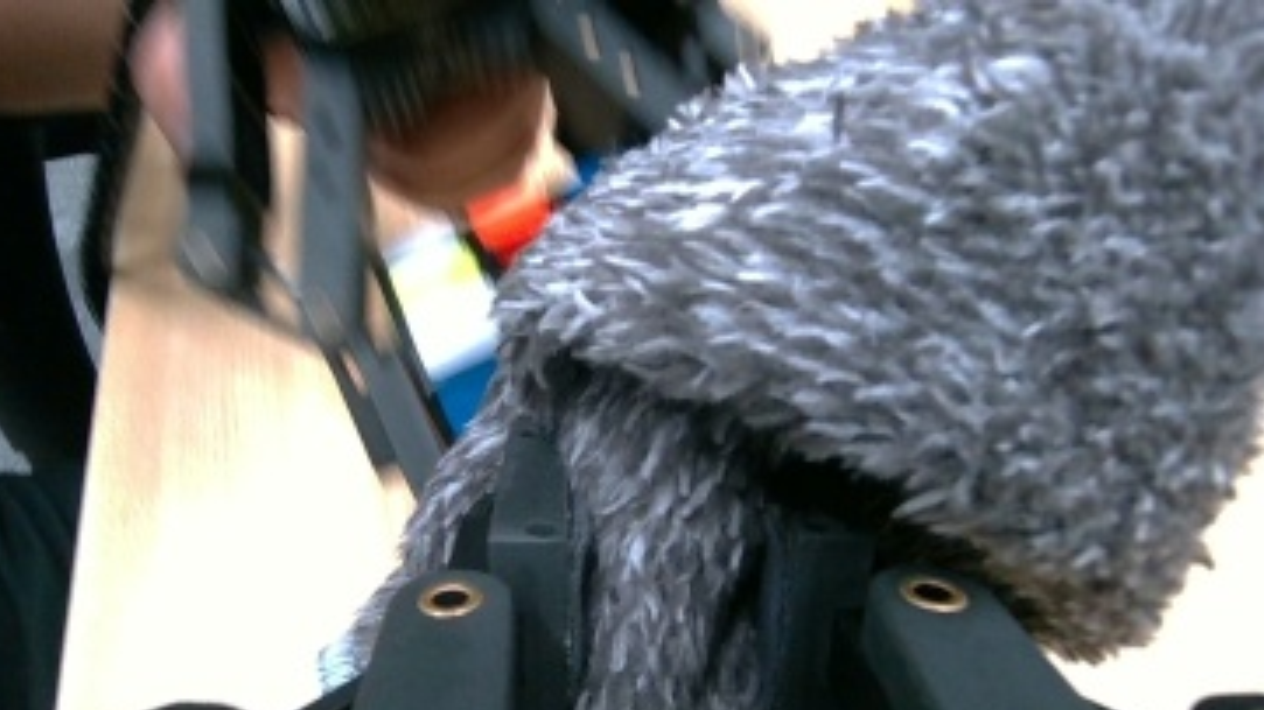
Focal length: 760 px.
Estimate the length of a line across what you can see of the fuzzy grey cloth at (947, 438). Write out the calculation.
True size: about 7.1 cm
Edge pixels: (539, 240), (1194, 558)
Size in the image = sqrt((1194 - 539)^2 + (558 - 240)^2) = 728 px
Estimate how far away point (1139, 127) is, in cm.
6.4
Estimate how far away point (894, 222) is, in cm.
6.6
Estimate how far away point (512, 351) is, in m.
0.085
